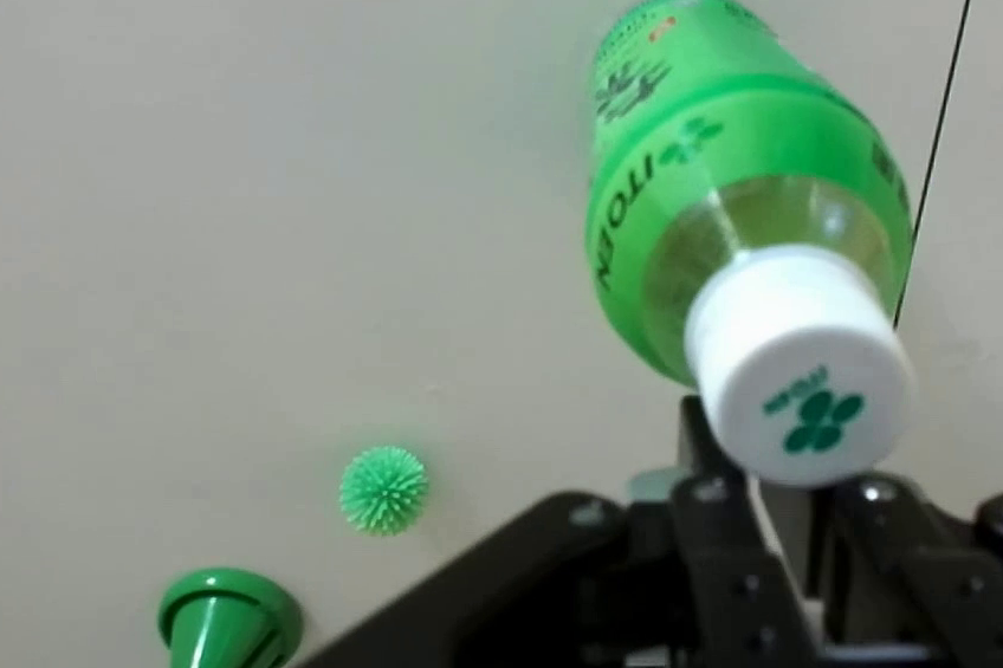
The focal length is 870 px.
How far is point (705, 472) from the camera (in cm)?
13.5
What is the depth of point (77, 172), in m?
0.326
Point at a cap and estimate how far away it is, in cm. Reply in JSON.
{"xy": [791, 343], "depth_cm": 11.9}
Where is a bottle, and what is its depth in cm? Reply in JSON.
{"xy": [749, 205], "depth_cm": 14.3}
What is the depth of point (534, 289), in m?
0.347
